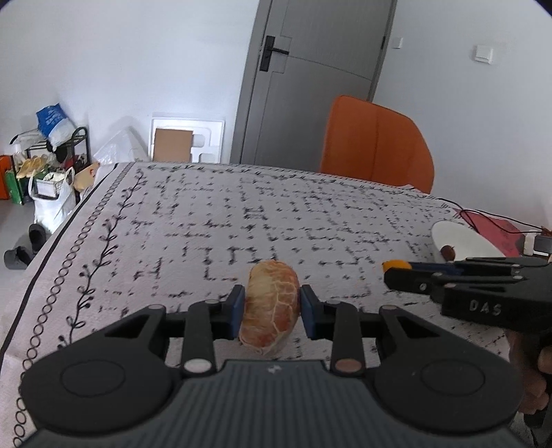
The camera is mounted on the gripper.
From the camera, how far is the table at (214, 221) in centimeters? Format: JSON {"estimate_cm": 28.2}
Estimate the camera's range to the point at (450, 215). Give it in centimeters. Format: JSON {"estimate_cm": 45.0}
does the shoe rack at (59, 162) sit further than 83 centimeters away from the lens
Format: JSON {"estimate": true}
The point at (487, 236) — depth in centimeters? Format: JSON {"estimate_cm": 45.7}
